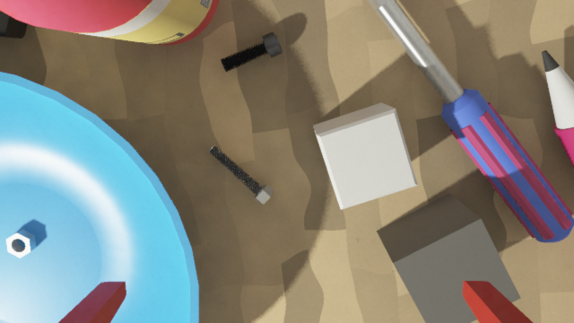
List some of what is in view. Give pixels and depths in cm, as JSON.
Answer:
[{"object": "bowl", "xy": [84, 215], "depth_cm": 20.8}, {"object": "nut", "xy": [15, 246], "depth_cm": 20.9}, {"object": "block", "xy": [365, 154], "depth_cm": 17.6}, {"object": "cube", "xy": [444, 258], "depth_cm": 17.8}, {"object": "bolt", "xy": [243, 177], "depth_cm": 20.3}, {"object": "screwdriver", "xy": [485, 136], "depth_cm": 18.7}]

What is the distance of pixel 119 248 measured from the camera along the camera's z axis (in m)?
0.211

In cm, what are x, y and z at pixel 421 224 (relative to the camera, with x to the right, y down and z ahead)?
(5.4, 2.5, 19.6)

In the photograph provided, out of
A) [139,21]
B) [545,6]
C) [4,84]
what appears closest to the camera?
[139,21]

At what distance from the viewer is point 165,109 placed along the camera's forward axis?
0.667 ft

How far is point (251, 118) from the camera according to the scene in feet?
0.668

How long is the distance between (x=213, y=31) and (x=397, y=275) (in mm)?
132

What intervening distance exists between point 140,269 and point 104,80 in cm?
8.1

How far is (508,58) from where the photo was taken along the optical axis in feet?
0.650

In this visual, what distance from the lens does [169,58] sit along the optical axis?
199mm

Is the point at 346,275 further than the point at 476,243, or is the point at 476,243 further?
the point at 346,275

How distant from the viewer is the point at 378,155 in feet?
0.578

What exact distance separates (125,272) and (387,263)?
0.115 m

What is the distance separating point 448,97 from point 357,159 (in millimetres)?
46

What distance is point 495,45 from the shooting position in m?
0.197

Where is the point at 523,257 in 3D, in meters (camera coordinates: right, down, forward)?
(0.104, 0.042, 0.215)

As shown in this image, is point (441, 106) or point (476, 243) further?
point (441, 106)

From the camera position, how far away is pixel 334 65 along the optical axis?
0.654ft
